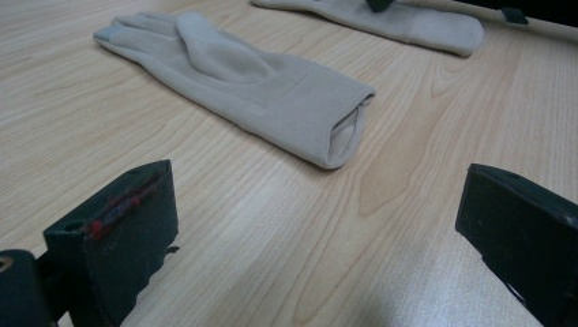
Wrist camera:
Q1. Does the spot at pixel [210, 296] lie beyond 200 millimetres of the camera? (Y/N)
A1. N.

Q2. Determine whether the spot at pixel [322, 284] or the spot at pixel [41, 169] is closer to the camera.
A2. The spot at pixel [322, 284].

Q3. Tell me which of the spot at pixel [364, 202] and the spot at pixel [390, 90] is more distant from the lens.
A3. The spot at pixel [390, 90].

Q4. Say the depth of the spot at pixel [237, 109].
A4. 194 millimetres.

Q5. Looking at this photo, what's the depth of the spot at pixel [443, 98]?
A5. 218 millimetres.

